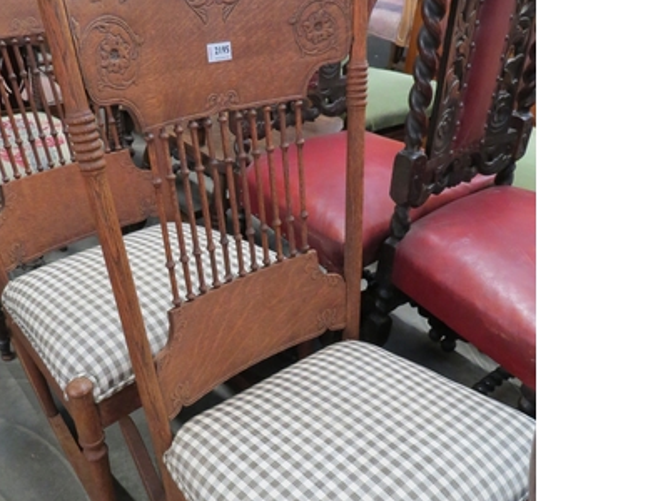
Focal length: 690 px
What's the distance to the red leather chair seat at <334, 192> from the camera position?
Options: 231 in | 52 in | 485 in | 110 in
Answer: 52 in
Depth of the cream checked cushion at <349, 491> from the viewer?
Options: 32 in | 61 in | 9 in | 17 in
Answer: 32 in
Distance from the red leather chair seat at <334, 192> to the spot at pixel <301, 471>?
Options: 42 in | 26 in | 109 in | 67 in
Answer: 26 in
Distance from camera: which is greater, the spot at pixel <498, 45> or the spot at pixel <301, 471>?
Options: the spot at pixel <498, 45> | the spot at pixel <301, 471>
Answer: the spot at pixel <498, 45>
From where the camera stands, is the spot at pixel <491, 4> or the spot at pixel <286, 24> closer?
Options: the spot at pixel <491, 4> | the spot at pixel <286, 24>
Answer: the spot at pixel <286, 24>
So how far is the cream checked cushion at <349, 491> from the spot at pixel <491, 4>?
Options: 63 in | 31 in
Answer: 31 in
